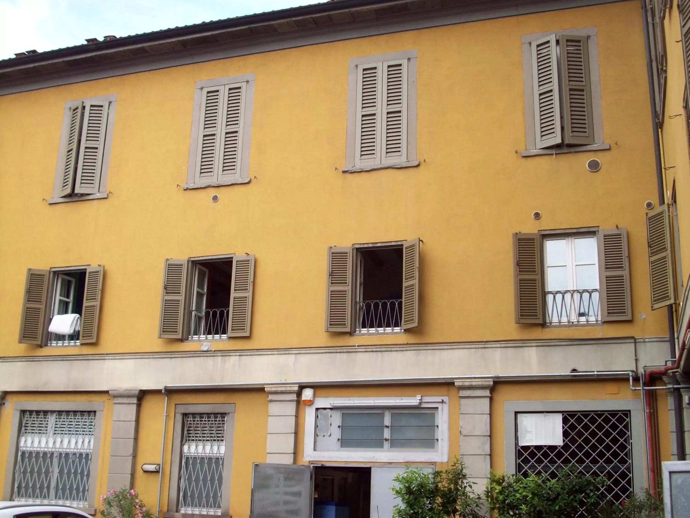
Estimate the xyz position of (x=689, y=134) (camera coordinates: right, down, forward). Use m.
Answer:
(3.84, -1.38, 9.71)

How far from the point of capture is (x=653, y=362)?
42.0 feet

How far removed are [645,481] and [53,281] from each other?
11.4 metres

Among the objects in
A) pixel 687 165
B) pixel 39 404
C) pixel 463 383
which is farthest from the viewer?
pixel 39 404

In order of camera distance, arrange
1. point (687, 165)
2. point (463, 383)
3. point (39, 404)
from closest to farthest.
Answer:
point (687, 165) < point (463, 383) < point (39, 404)

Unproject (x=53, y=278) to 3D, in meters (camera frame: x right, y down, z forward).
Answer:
(-5.74, 0.39, 17.14)

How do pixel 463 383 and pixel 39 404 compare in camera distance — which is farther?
pixel 39 404

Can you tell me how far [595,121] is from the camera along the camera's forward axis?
558 inches

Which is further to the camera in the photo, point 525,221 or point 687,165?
point 525,221

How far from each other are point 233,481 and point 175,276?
12.7 ft

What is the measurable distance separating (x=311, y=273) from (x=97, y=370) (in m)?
4.46

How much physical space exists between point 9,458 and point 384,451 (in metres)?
7.27

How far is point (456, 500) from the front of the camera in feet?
40.9

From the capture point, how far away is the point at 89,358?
1617cm

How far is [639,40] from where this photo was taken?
46.9ft

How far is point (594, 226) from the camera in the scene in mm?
13711

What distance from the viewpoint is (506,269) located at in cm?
1395

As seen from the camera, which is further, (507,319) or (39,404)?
(39,404)

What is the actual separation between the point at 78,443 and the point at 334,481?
4.73m

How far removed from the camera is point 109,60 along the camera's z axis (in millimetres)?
17812

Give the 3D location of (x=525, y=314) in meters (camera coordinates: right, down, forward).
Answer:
(2.79, 0.85, 13.48)

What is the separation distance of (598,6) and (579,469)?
7.64 m

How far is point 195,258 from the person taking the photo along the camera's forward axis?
16.0 m
